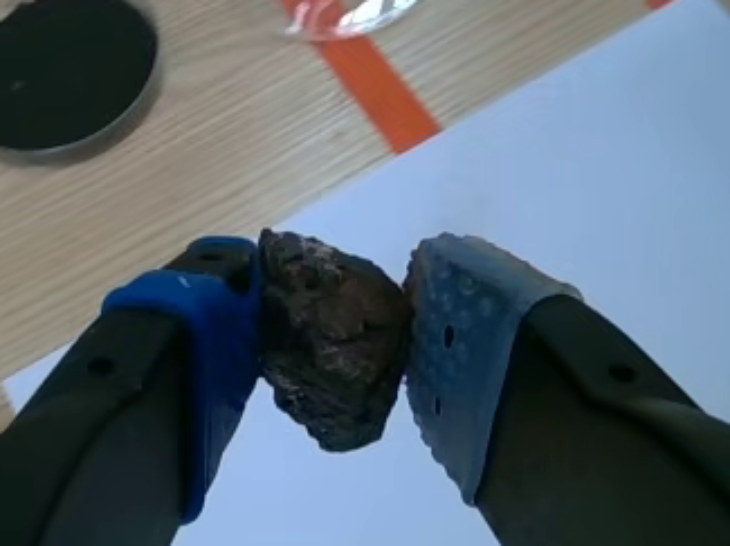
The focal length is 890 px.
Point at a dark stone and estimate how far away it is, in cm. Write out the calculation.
Location: (329, 356)
Opposite edges: (335, 249), (339, 453)
Size in pixels = sqrt((339 - 335)^2 + (453 - 249)^2) = 204 px
Actual size ≈ 3.2 cm
Distance from the camera = focal length * actual size / size in pixels = 890 * 3.2 / 204 = 14.0 cm
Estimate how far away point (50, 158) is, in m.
0.327
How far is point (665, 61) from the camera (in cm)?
31.9
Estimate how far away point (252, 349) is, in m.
0.134
